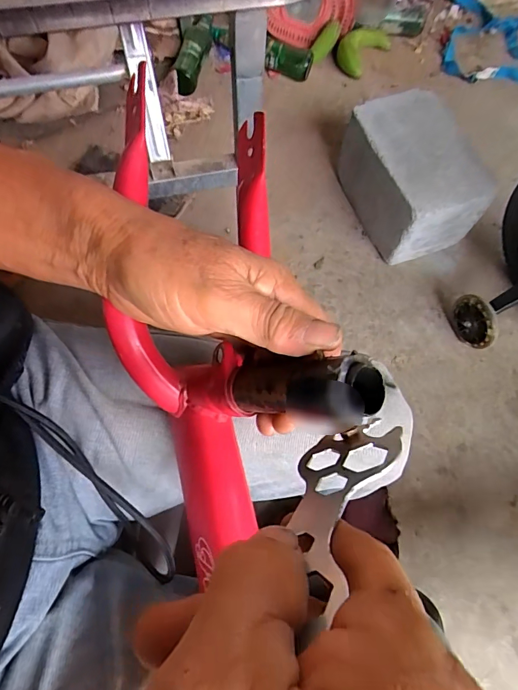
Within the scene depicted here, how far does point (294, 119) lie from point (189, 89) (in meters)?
0.266

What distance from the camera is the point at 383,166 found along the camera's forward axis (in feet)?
2.550

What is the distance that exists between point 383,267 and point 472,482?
18.40 inches

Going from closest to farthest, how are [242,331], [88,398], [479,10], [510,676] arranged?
[242,331] → [88,398] → [510,676] → [479,10]

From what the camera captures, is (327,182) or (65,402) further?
(327,182)

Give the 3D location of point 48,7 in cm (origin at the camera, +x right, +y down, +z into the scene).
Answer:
(-16.8, -27.0, 32.6)

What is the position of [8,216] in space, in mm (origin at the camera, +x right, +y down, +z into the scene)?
(-135, -70, 220)

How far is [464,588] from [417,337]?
0.462 meters

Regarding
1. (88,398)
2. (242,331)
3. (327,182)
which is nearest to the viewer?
(242,331)

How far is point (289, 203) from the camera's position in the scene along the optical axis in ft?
3.079

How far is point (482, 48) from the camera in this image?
1105 millimetres

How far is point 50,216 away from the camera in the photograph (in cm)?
21.2

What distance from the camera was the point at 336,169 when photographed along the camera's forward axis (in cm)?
99.5

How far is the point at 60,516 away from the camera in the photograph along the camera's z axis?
0.303m

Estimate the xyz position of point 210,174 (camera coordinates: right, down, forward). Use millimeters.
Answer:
(-67, -235, 562)

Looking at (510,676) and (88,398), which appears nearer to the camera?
(88,398)

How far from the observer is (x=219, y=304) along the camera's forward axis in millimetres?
181

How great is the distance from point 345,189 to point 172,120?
1.520 feet

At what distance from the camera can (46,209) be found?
212mm

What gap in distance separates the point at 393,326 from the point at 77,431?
2.278 ft

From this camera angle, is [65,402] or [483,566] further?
[483,566]

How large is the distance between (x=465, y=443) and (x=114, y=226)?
2.578 feet

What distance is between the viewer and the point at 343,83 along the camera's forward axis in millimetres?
1041
